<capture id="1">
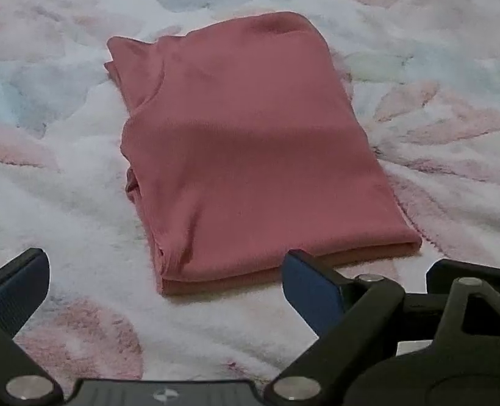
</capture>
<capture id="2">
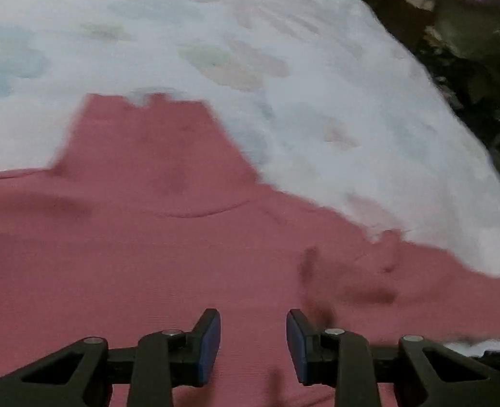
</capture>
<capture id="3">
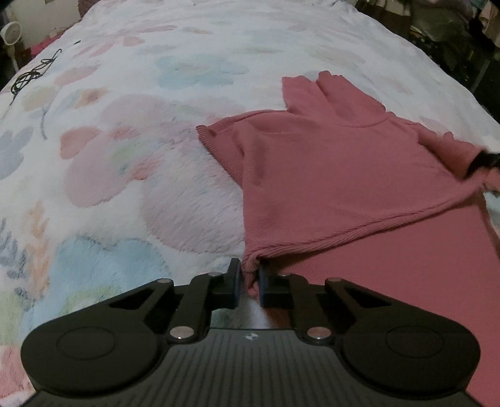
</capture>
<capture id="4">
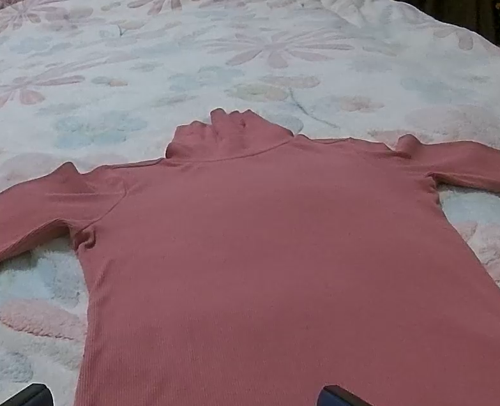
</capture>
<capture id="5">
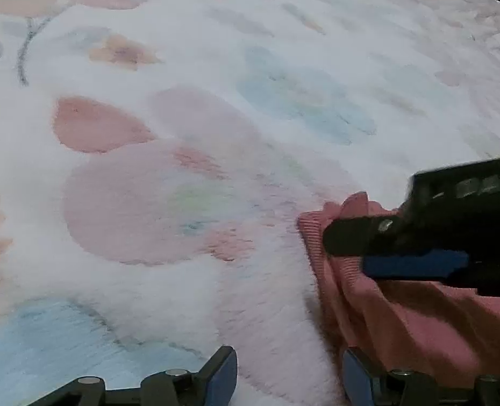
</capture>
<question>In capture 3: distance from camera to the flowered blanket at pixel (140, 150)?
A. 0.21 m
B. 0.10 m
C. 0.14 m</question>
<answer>A. 0.21 m</answer>
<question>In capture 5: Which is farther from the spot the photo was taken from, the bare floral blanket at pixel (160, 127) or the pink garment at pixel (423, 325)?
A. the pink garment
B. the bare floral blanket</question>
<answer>B. the bare floral blanket</answer>
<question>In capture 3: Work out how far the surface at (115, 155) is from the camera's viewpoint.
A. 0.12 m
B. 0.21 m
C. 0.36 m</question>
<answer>B. 0.21 m</answer>
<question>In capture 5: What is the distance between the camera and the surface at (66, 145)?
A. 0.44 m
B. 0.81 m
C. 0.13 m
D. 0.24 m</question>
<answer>D. 0.24 m</answer>
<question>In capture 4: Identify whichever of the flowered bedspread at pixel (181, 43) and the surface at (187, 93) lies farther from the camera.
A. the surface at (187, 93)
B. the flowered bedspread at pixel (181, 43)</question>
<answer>B. the flowered bedspread at pixel (181, 43)</answer>
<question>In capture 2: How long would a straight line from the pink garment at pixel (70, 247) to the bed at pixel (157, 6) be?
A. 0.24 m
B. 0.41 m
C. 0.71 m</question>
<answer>B. 0.41 m</answer>
